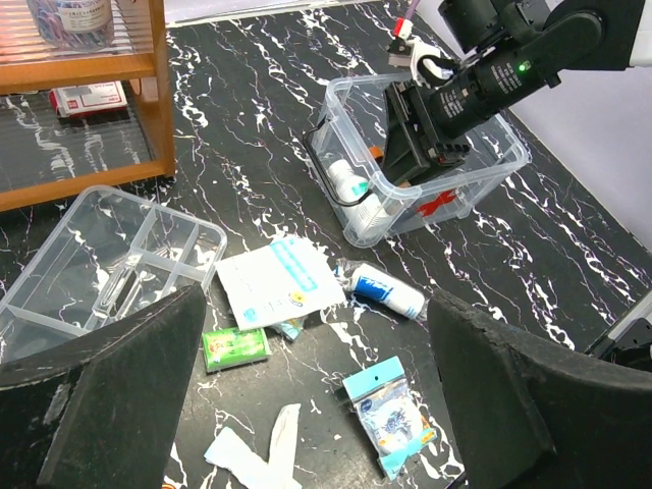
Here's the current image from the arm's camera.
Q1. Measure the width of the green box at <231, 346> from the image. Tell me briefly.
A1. The real-world width of the green box at <231, 346> is close to 3.4 centimeters.

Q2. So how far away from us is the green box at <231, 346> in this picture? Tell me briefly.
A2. Seen from the camera, the green box at <231, 346> lies at a depth of 37.5 centimeters.

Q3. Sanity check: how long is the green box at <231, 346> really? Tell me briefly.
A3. The maximum extent of the green box at <231, 346> is roughly 5.8 centimeters.

